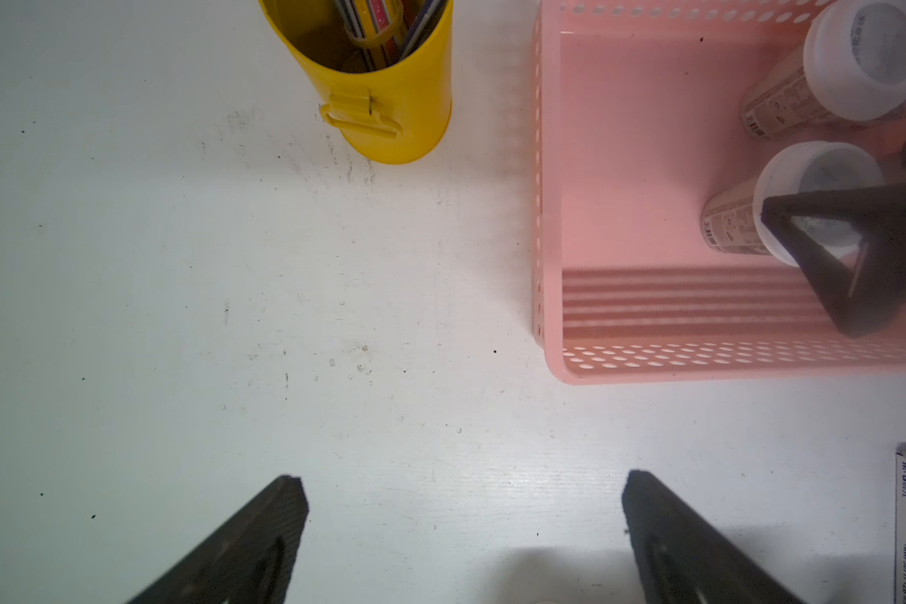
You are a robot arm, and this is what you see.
<question>How far must the arm move sideways so the gripper is aligned with the yellow pencil cup located at 375,103?</question>
<answer>It comes to 5 centimeters left.</answer>
<question>How much should the hand move up or down, in its own frame, to line up with the yellow pencil cup located at 375,103?</question>
<answer>9 centimeters up.</answer>
